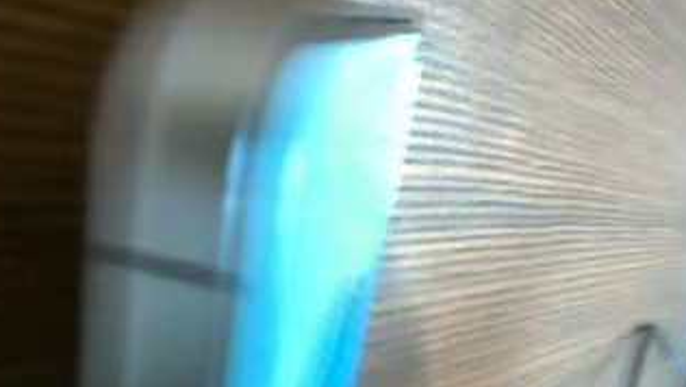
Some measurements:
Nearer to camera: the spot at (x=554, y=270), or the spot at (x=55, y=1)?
the spot at (x=55, y=1)
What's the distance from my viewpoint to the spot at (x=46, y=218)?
approximately 70 mm
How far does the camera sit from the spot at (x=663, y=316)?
approximately 313 mm
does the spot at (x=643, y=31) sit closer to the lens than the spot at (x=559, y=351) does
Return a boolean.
true
